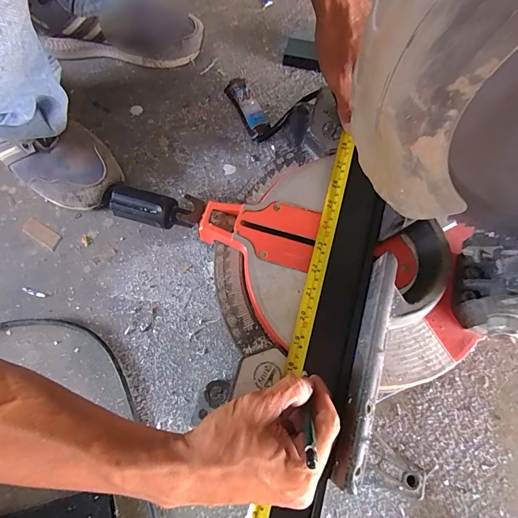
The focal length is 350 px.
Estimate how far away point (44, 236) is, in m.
0.465
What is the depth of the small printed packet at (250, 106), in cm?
52.9
